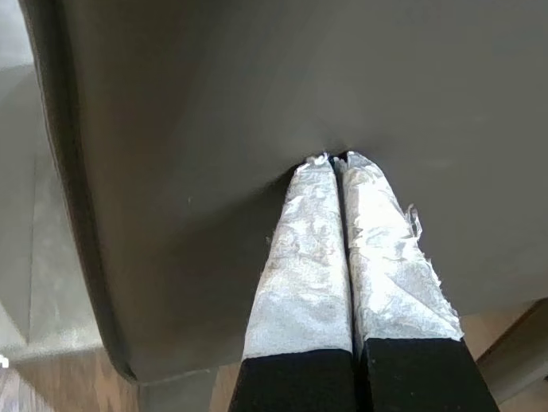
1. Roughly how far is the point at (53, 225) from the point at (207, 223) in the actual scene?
It comes to 77.6 centimeters.
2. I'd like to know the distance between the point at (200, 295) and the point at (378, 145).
Straight line: 9.0 centimeters.
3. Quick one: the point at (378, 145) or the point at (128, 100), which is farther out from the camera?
It's the point at (378, 145).
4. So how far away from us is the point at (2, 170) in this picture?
About 68.2 centimeters.
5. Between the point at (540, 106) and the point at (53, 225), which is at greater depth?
The point at (53, 225) is the farther one.
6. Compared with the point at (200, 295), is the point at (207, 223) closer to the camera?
Yes.
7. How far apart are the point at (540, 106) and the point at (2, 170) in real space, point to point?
I'd say 67.9 centimeters.
